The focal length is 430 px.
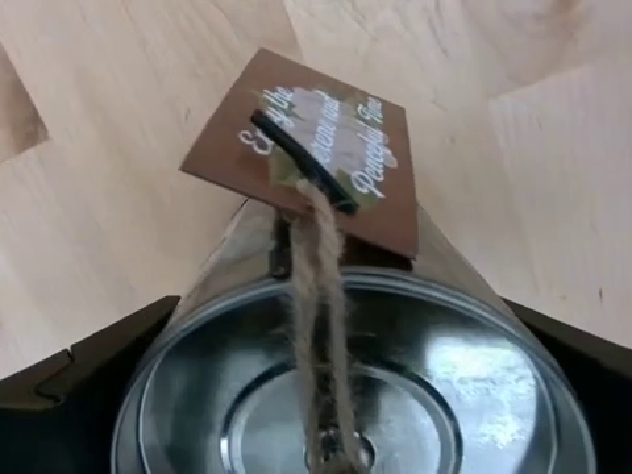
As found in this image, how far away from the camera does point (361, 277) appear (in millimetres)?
69

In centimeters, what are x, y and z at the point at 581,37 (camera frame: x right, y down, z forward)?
(7.5, -5.7, 12.7)

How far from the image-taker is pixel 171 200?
15.5 centimetres

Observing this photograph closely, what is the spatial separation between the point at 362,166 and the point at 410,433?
5.4 cm

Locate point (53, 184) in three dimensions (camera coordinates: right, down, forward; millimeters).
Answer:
(-102, -20, 158)

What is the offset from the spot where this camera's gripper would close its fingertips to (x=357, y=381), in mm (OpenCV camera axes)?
(4, 5, -37)

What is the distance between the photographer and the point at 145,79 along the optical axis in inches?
5.58

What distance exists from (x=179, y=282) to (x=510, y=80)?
134 millimetres

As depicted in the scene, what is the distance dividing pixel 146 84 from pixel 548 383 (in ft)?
0.463

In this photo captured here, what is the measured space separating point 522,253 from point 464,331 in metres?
0.092

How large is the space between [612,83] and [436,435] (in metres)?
0.116

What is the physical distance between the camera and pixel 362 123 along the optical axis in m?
0.112

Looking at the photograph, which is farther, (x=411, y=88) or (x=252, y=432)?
(x=411, y=88)

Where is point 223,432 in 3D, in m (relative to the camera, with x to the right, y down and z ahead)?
(-0.017, 0.036, 0.077)

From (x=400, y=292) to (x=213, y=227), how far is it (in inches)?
4.06

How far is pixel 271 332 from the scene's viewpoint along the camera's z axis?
7.1 centimetres

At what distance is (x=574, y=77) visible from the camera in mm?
130

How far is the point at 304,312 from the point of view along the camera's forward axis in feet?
0.221

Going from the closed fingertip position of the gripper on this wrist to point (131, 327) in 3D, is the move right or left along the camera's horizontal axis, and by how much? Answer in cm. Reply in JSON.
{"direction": "left", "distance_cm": 4.0}

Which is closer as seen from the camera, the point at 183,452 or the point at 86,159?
the point at 183,452

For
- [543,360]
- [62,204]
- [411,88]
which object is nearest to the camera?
[543,360]

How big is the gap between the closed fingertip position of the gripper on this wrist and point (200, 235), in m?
0.071

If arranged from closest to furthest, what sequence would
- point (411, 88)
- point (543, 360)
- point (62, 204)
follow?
point (543, 360), point (411, 88), point (62, 204)

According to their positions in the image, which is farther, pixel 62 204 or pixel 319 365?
pixel 62 204

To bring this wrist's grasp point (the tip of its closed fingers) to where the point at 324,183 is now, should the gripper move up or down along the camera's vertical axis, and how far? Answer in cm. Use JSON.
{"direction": "up", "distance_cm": 3.0}

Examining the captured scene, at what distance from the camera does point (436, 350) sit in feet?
0.235

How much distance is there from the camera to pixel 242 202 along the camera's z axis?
0.500ft
